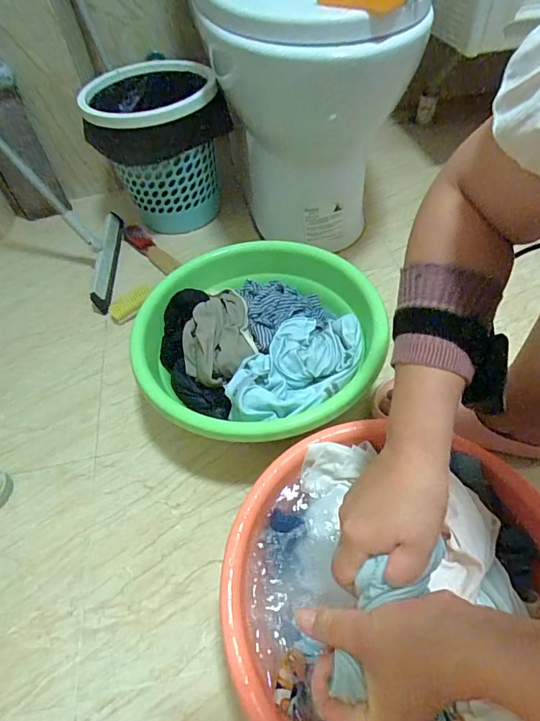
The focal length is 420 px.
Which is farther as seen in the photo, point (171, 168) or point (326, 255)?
point (171, 168)

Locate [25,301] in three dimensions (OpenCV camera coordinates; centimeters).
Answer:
(-49.9, -12.0, 85.7)

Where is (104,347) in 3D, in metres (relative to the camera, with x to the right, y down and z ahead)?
(-0.301, -0.024, 0.763)

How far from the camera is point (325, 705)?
272 mm

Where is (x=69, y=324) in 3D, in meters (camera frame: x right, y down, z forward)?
(-0.386, -0.069, 0.807)

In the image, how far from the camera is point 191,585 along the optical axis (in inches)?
20.46

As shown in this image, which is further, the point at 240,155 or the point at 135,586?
the point at 240,155

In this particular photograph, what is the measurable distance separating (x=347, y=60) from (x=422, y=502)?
1.714 ft

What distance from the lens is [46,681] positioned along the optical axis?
47.0 centimetres

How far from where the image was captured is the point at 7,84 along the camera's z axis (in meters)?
0.856

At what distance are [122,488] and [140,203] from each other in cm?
59.0

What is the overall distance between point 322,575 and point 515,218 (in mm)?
373

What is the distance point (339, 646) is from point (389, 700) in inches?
1.58

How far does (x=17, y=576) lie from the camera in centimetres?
54.2

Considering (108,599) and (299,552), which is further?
(108,599)

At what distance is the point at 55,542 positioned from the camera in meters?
0.567

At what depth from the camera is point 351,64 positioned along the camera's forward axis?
52.8cm

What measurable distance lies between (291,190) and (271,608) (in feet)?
2.439

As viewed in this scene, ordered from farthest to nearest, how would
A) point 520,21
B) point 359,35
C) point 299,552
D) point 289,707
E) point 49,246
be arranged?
point 49,246
point 520,21
point 359,35
point 299,552
point 289,707

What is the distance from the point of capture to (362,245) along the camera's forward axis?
0.877m

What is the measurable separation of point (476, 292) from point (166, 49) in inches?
44.48

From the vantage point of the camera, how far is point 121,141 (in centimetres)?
76.6

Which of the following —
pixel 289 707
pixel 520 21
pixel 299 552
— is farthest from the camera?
pixel 520 21
